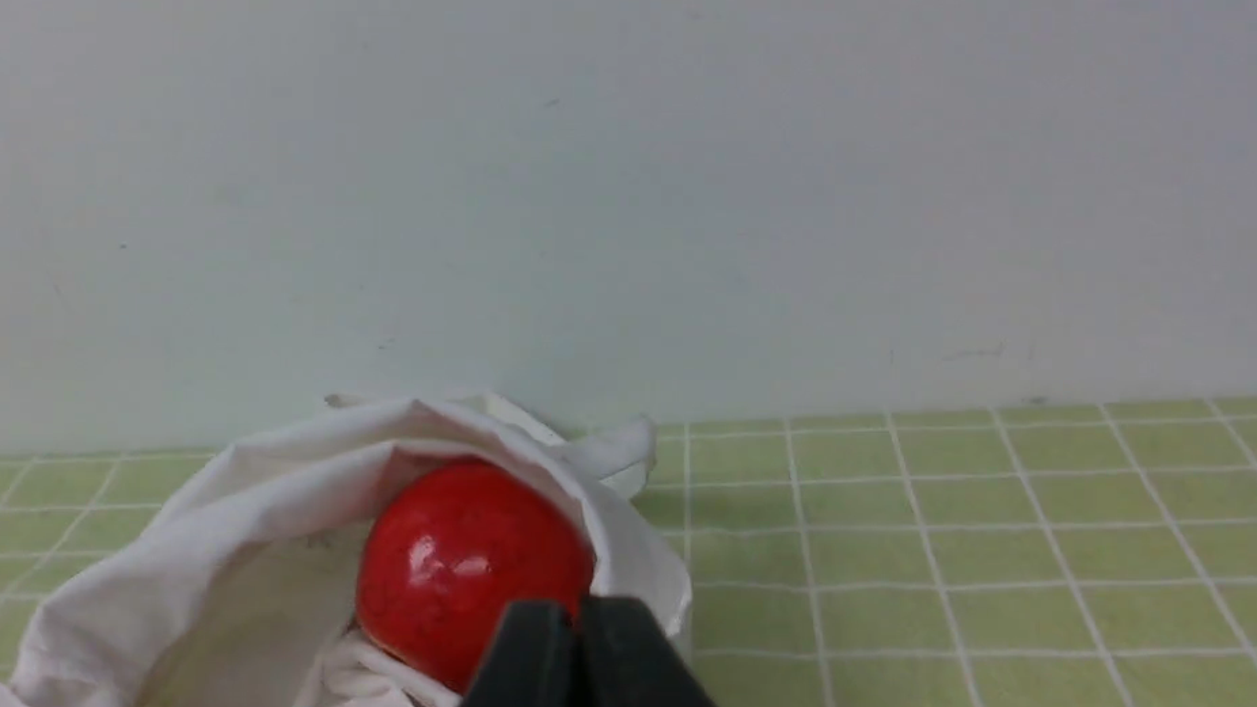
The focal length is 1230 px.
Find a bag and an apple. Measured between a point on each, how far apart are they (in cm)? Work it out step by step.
Bag: at (183, 647), depth ≈ 42.3 cm
Apple: at (454, 566), depth ≈ 40.8 cm
Gap across the image ≈ 9.8 cm
Depth gap = 42.3 − 40.8 = 1.5 cm
Distance = √(gap across the image² + depth gap²) = √(9.8² + 1.5²) = 9.9 cm
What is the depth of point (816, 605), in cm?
49.3
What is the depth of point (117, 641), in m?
0.405
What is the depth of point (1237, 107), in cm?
53.5
